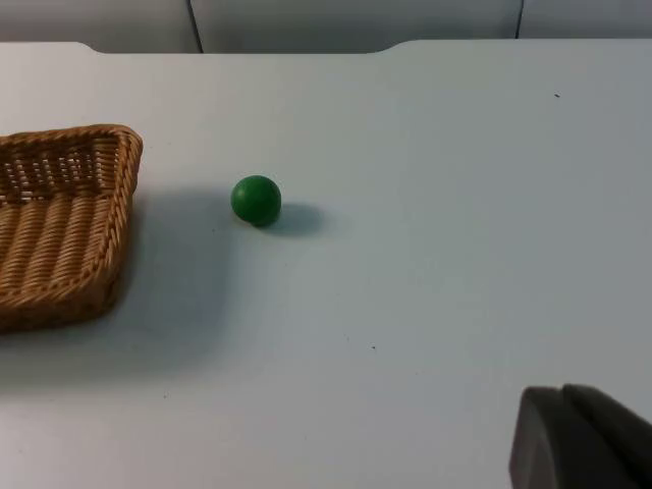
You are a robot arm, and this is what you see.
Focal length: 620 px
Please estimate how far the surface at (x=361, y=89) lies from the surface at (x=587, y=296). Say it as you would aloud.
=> Three hundred forty-three millimetres.
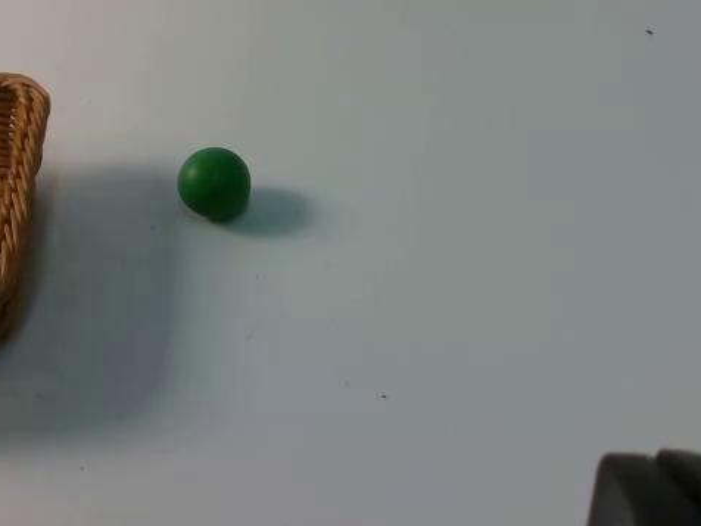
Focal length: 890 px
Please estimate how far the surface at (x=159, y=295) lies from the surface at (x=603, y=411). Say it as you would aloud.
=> Two hundred fifty millimetres.
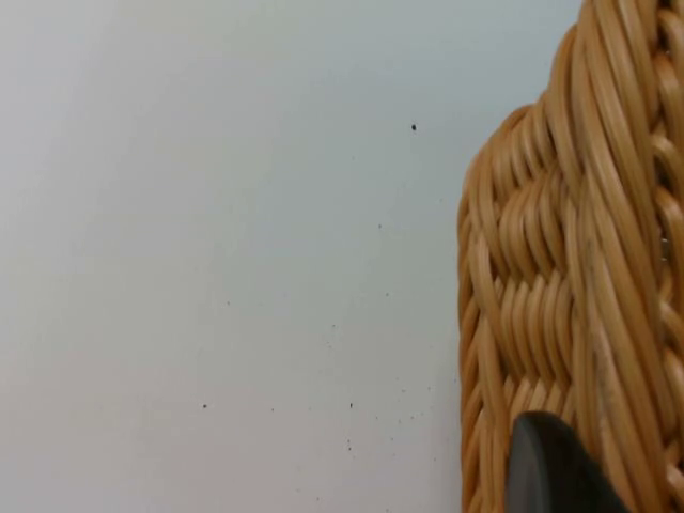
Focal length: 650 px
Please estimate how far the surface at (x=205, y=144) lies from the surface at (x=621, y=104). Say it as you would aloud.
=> One hundred fifty-three millimetres.
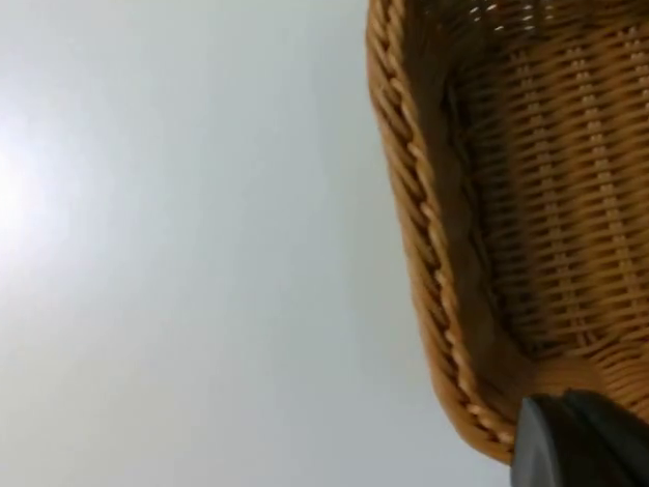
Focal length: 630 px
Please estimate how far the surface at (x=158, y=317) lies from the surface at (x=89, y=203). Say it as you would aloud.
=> Sixty-six millimetres.
